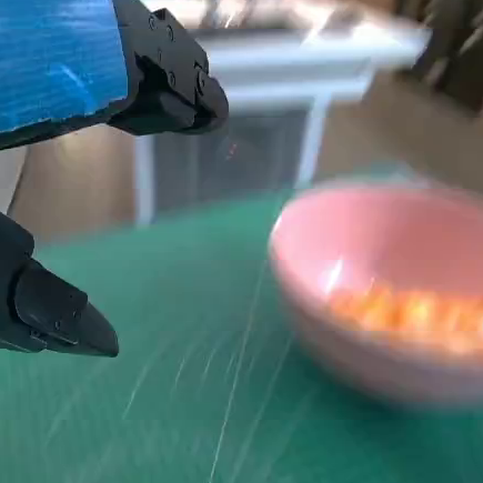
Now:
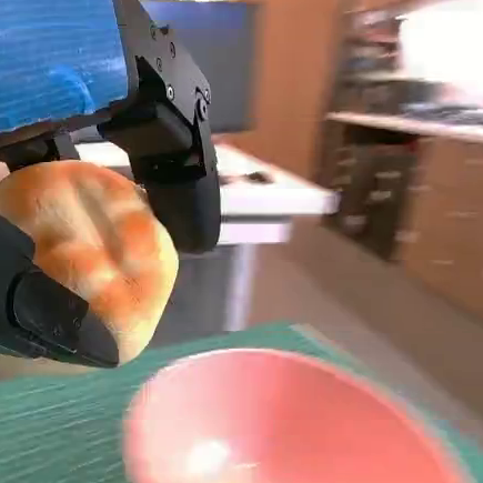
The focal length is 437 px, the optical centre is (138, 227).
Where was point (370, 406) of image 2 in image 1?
out of view
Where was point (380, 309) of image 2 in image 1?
[457, 165]
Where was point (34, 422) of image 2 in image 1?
[159, 255]
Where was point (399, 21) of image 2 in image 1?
out of view
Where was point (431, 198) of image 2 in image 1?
out of view
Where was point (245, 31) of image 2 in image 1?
out of view
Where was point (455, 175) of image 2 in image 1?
out of view
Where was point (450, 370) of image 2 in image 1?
out of view
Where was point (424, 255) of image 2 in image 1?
out of view
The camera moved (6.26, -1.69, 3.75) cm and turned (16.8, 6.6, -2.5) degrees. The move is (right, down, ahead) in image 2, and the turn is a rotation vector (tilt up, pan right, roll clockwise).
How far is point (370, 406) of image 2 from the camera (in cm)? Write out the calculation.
In image 1: out of view, so can't triangulate
Depth ~ 32.6 cm
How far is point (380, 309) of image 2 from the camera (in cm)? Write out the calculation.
In image 1: (457, 165)
Lens distortion: too large to triangulate
Depth ~ 210.4 cm
